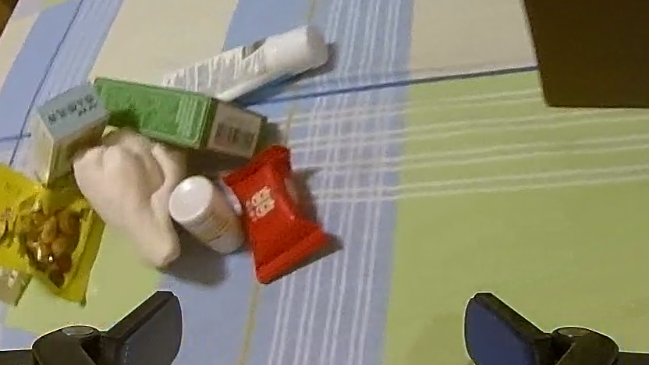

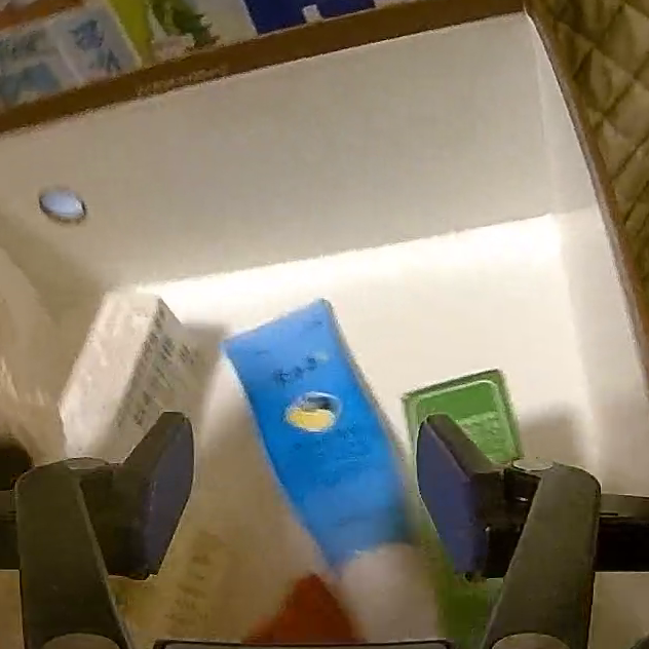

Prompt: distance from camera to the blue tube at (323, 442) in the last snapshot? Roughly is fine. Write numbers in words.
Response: Twenty-seven centimetres

